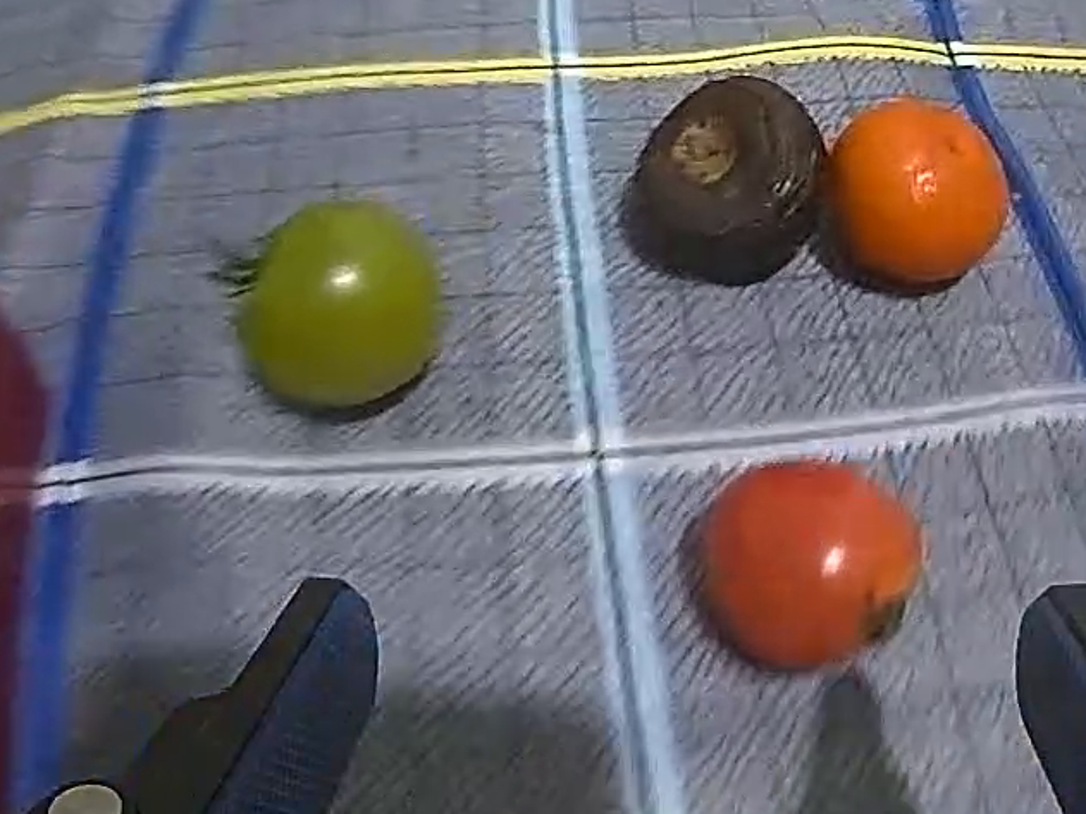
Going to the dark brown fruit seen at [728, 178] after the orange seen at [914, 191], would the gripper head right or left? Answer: left
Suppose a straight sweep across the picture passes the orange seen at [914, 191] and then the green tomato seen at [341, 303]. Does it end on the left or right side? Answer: left
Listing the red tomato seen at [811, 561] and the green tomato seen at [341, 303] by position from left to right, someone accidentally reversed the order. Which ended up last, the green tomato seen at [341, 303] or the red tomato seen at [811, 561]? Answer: the green tomato
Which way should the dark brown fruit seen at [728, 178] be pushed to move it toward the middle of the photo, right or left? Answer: left
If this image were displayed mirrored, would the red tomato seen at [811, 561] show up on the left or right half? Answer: left
